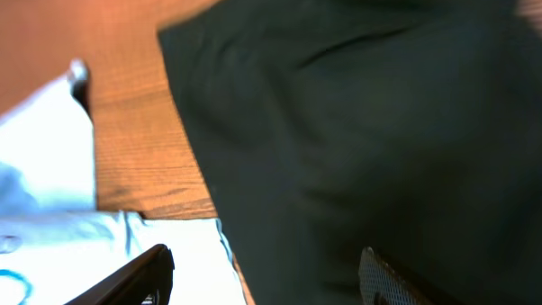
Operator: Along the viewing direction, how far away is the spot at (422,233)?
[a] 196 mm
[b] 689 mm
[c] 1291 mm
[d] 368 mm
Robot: a
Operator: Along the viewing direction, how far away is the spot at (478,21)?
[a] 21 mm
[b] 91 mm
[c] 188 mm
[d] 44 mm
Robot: c
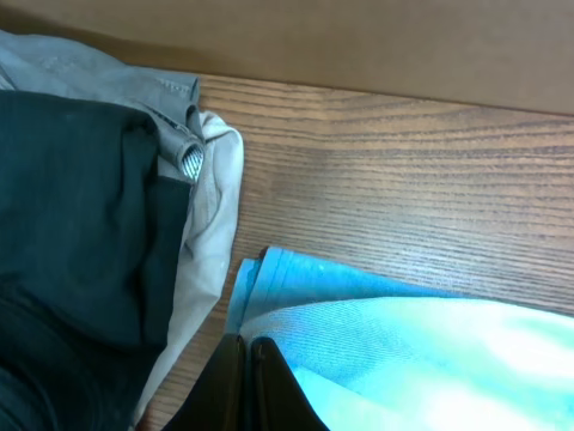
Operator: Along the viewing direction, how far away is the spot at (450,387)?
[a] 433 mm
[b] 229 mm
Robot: b
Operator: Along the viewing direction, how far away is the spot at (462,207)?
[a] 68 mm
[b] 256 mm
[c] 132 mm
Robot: b
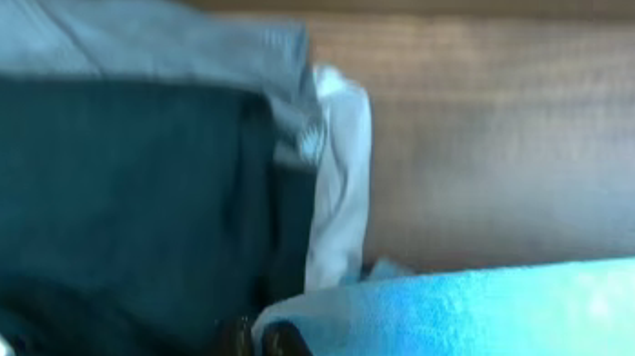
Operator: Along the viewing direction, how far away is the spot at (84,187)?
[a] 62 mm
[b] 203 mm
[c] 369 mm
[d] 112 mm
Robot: b
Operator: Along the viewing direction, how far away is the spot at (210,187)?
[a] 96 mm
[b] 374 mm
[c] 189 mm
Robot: c
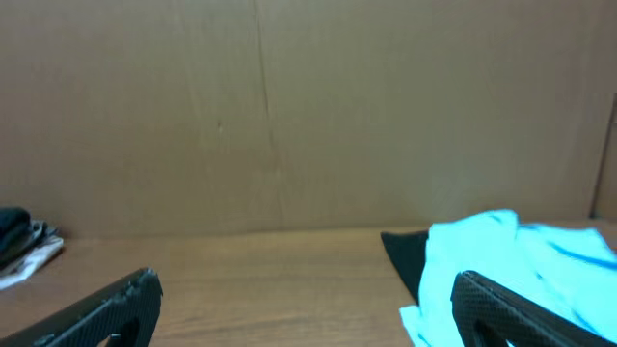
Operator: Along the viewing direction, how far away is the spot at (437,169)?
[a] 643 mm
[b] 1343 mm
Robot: a
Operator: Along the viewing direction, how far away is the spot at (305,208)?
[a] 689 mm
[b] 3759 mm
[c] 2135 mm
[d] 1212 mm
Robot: a
